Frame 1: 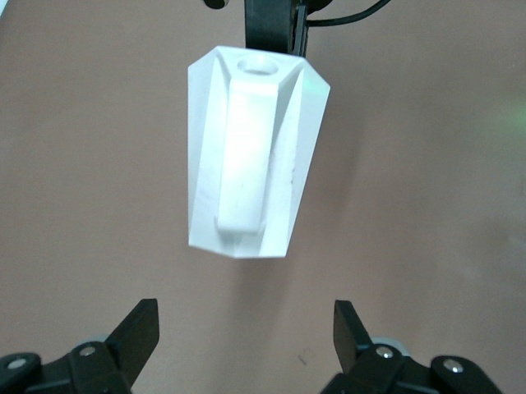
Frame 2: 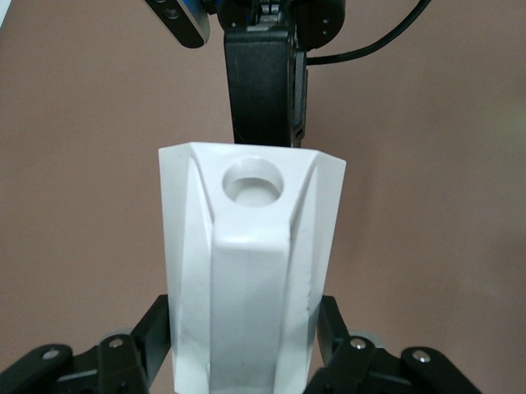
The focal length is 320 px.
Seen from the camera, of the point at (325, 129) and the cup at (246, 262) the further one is the point at (325, 129).
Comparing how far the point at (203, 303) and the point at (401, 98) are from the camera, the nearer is the point at (203, 303).
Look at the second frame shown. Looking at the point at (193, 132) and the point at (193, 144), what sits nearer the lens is the point at (193, 144).
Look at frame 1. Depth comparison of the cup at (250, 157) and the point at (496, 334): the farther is the point at (496, 334).
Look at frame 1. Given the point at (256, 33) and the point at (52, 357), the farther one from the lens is the point at (52, 357).
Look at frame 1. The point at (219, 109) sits 0.164 m from the camera.
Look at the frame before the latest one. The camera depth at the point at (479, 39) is 0.582 m.
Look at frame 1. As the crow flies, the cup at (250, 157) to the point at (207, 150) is 0.025 m.
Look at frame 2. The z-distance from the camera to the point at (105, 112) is 0.520 m.
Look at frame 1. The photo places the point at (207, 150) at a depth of 0.170 m.
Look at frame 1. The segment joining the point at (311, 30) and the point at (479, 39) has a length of 0.314 m.
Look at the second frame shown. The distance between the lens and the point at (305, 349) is 0.130 m.
